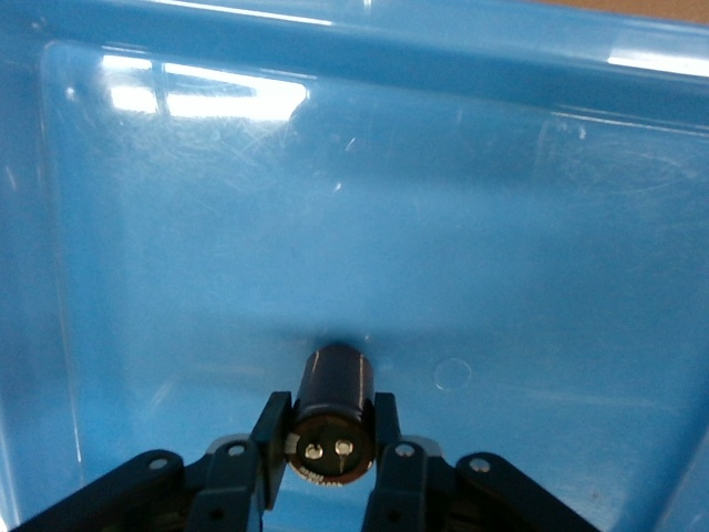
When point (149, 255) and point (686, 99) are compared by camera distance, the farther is point (149, 255).
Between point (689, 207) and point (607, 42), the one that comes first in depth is point (607, 42).
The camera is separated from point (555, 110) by 14 centimetres.
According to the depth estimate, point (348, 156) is 16 centimetres from the camera.
